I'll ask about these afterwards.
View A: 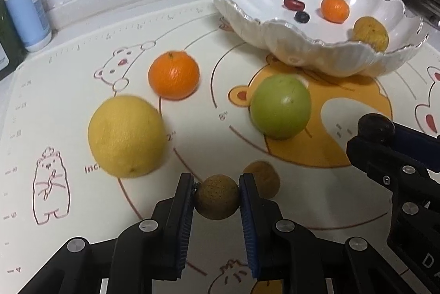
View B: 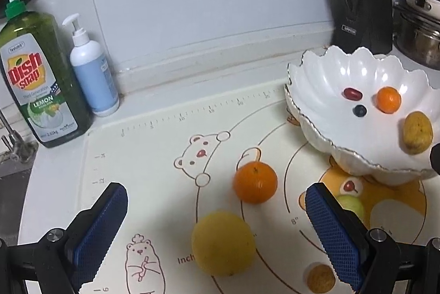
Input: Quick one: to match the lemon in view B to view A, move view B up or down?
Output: Up.
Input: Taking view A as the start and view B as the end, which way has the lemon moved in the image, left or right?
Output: Right.
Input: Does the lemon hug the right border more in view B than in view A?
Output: Yes.
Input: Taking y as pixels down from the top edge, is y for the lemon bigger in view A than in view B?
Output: No.
